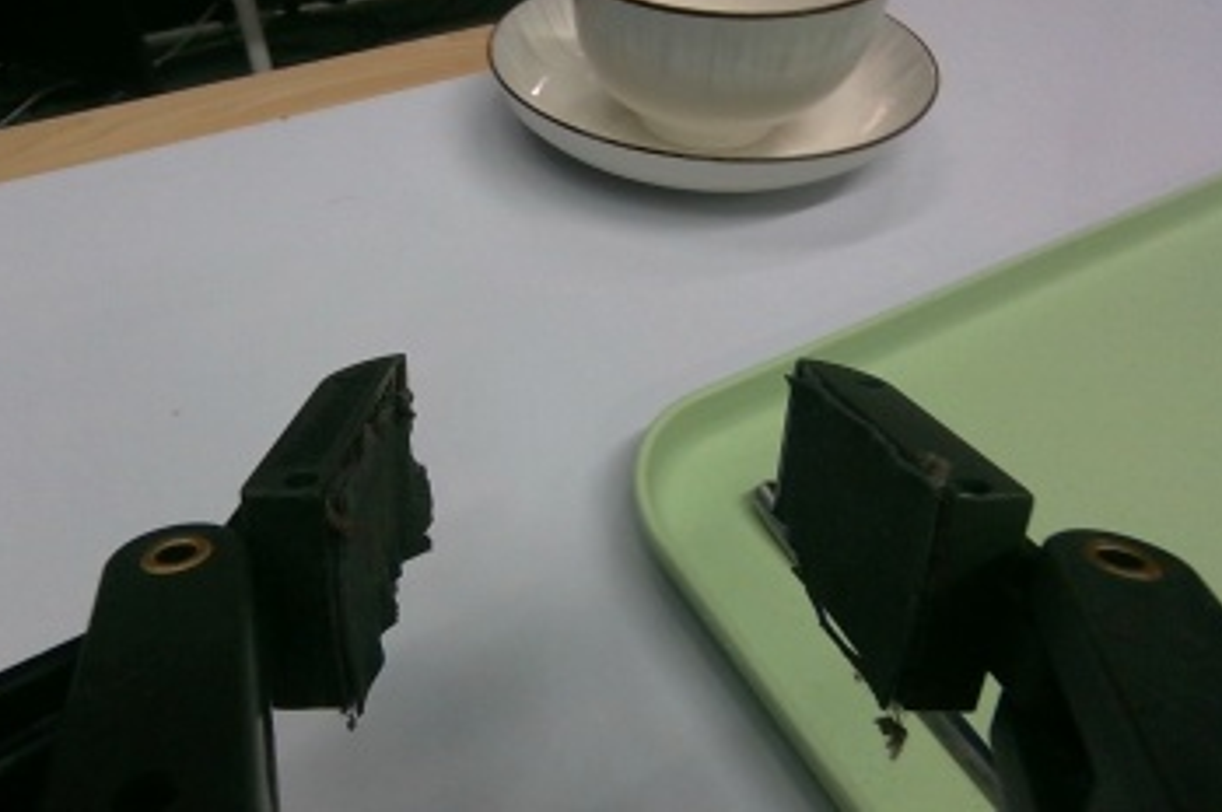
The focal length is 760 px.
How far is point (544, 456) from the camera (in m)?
0.21
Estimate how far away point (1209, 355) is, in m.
0.23
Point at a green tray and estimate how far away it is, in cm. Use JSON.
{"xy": [1087, 358], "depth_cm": 22.9}
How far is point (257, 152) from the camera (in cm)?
32.1
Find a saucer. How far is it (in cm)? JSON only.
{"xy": [649, 162], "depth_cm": 26.2}
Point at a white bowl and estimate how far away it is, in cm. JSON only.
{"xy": [723, 50], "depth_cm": 24.4}
